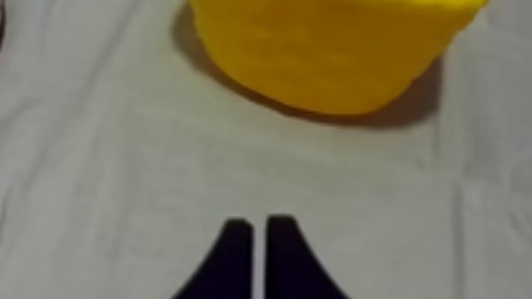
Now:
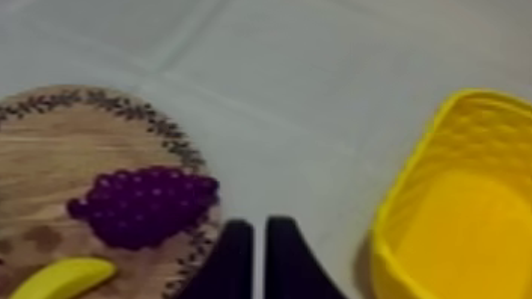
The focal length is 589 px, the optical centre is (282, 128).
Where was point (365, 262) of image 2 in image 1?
[187, 27]
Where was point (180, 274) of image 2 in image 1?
out of view
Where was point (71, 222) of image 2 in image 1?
out of view
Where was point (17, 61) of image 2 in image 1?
out of view
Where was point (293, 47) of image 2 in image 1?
out of view
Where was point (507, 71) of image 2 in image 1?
out of view
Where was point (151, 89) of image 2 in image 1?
out of view
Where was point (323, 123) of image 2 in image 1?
out of view
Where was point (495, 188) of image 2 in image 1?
out of view
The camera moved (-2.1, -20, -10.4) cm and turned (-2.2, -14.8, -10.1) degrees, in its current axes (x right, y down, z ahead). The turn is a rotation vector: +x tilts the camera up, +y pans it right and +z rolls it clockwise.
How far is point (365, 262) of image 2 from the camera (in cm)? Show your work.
Same point in image 1: (187, 27)
Lens distortion: small
With the camera's turn undone = (187, 27) rotated by (2.2, 14.8, 10.1) degrees = (361, 2)
Shift in y = 2 - 262 = -260 px
Pixels from centre = 2 - 128 = -126 px
Depth = (focal length · move down - pixels from centre · move ahead) / shift = (589 · (-20) - (-126) · (-10.4)) / (-260) = (-11780 - 1310.4) / (-260) = -13090.4 / (-260) = 50.3 cm
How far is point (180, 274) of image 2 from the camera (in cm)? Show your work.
Same point in image 1: out of view, so can't triangulate
Depth by eye ≈ 46.2 cm
